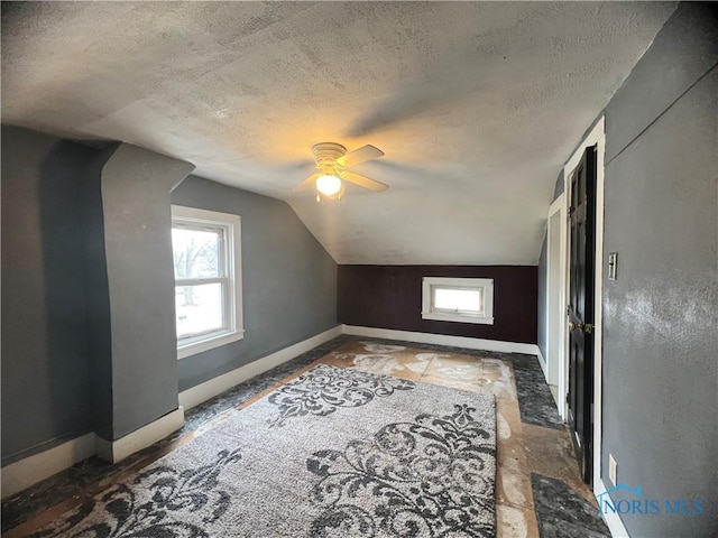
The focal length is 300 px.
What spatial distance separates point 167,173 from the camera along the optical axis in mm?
2346

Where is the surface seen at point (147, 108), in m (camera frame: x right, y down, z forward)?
(-1.12, -0.85, 1.57)

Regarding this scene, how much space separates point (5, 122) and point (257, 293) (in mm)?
2337

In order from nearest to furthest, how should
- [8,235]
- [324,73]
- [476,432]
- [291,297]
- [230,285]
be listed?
[324,73] < [8,235] < [476,432] < [230,285] < [291,297]

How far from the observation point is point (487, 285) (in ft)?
14.7

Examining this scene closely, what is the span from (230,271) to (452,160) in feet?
8.18

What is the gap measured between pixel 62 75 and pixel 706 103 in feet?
7.61

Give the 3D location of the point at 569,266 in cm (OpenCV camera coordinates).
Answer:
(162, -2, 229)

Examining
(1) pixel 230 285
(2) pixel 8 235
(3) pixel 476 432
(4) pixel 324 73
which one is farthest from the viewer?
(1) pixel 230 285

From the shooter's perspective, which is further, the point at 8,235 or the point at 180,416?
the point at 180,416

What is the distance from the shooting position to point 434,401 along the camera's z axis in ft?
9.34

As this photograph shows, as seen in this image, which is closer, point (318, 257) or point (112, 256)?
point (112, 256)

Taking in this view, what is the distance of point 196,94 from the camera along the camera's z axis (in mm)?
1440

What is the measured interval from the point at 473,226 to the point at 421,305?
170 centimetres

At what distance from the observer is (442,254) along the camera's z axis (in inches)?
176

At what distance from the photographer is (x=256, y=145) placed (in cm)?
207

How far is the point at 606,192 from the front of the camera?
1.53m

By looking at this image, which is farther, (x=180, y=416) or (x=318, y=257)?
(x=318, y=257)

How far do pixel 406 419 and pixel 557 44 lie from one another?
2563 millimetres

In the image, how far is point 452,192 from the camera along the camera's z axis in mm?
3082

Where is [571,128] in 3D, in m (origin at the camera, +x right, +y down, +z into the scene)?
(1.26, -0.84, 1.77)

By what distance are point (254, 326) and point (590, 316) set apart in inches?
126

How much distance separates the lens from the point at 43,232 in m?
1.94
